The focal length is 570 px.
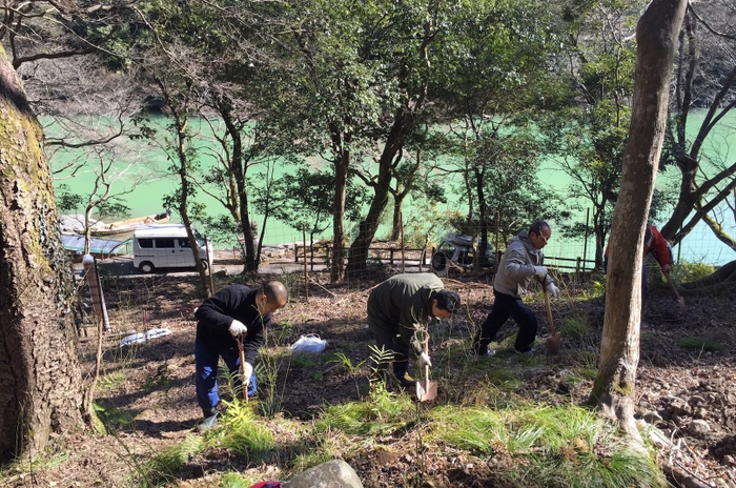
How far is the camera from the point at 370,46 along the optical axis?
33.6ft

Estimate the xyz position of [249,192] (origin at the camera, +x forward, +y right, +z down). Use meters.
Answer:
(15.75, -3.29, -1.42)

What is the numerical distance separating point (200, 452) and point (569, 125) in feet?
38.6

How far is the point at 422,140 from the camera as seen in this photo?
12875mm

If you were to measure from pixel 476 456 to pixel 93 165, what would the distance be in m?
19.8

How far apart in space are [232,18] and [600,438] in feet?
27.0

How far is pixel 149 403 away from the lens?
499 centimetres

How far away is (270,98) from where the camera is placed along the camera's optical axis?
9992mm

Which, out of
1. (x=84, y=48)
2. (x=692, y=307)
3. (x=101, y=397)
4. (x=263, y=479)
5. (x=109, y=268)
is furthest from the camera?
(x=109, y=268)

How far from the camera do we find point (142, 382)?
5543mm

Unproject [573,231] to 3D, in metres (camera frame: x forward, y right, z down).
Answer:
(14.57, 5.28, -0.31)

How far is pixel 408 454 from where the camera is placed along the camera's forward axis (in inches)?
130

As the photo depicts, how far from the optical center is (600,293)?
8055 millimetres

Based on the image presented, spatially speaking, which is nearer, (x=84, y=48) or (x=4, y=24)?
(x=4, y=24)

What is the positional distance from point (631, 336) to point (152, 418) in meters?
3.64

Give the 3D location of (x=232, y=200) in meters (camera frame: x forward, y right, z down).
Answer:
(14.45, -3.44, -1.11)

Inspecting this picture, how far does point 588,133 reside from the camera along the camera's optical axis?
12.6 meters

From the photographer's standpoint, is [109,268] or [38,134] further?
[109,268]

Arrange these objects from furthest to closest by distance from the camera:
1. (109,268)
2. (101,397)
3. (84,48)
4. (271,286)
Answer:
(109,268)
(84,48)
(101,397)
(271,286)

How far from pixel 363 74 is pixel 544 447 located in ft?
24.2

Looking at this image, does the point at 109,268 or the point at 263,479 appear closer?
the point at 263,479

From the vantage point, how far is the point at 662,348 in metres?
5.29

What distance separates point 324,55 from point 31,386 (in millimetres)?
6853
